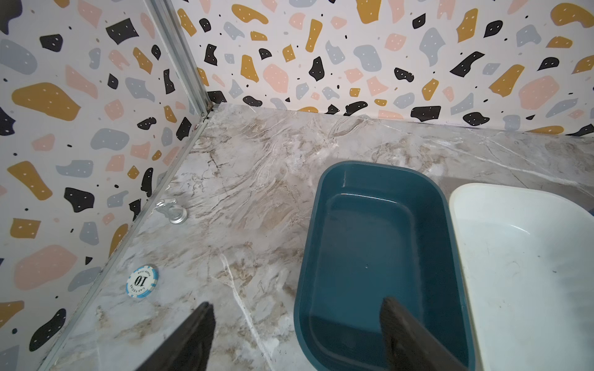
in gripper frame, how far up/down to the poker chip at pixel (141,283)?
Down: 14.7 cm

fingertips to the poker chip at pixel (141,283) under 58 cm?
Yes

